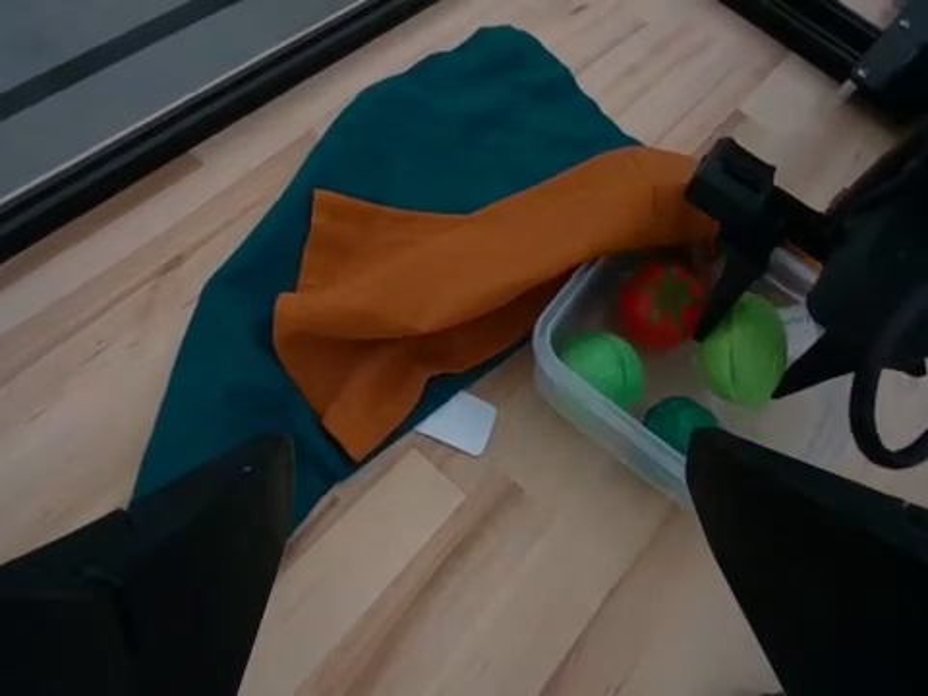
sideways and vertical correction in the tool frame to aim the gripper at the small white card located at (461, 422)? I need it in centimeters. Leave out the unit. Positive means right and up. (0.3, -11.0)
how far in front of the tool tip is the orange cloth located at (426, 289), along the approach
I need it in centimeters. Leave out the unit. 25.7
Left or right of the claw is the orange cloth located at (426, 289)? left
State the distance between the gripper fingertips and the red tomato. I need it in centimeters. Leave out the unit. 30.1
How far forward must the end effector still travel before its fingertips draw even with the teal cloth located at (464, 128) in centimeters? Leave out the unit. 40.2
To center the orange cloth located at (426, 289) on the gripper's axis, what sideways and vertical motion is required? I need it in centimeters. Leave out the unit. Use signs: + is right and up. (-1.7, -3.3)
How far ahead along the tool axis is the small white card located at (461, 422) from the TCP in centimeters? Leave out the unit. 24.1
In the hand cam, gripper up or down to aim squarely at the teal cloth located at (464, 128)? up
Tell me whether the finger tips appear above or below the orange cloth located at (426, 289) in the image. below
